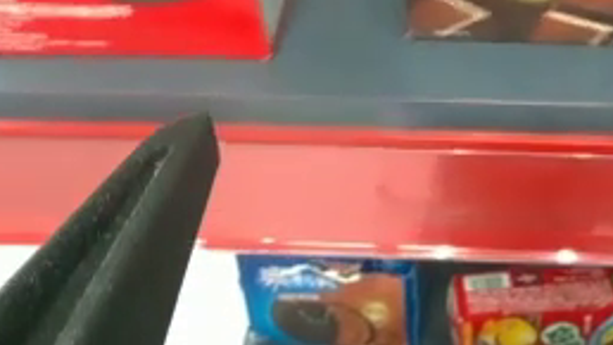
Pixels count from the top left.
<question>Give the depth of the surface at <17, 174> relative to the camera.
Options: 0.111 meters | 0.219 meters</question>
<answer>0.219 meters</answer>
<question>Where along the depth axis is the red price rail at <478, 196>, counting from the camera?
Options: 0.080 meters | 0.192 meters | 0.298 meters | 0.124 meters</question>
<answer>0.192 meters</answer>
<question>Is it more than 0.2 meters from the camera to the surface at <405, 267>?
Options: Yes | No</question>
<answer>Yes</answer>
